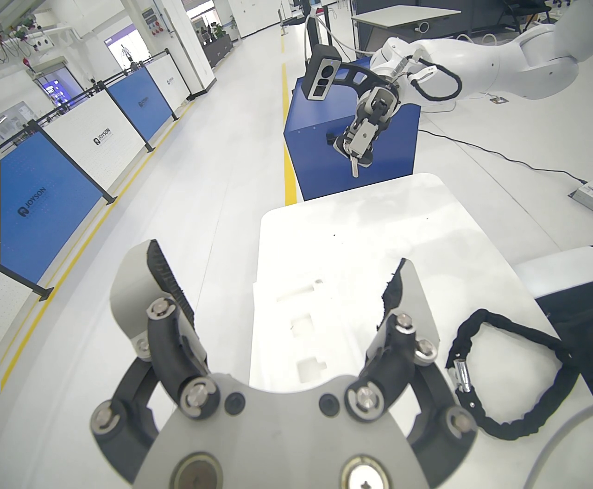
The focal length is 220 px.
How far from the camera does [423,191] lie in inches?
26.11

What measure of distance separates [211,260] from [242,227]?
35.8cm

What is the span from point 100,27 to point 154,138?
3166 millimetres

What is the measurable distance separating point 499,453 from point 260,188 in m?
2.059

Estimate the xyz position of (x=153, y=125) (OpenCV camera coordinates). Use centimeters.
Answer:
(-244.6, -231.4, 403.1)

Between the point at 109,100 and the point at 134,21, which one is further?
the point at 134,21

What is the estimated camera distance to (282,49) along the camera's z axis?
17.909 feet

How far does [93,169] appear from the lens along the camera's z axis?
9.147 feet

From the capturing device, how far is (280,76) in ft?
13.820

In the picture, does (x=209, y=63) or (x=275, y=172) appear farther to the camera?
(x=209, y=63)

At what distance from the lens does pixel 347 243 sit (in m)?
0.631

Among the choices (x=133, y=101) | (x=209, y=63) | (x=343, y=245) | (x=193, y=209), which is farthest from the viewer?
(x=209, y=63)

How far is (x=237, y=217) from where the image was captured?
188.7 cm

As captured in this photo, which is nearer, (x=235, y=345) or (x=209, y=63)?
(x=235, y=345)

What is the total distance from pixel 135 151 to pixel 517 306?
15.079 ft

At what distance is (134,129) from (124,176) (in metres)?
0.881

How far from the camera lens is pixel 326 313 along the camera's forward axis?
0.485 meters

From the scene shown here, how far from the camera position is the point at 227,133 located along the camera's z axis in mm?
3182

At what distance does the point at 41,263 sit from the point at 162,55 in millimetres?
5238

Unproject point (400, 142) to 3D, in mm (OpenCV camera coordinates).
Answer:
(372, -339, 695)

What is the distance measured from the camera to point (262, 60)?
5.426m

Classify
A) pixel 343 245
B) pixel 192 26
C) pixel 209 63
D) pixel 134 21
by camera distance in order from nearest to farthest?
pixel 343 245 → pixel 134 21 → pixel 192 26 → pixel 209 63

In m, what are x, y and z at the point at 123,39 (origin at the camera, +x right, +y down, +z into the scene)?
(-3.636, -4.736, 4.543)
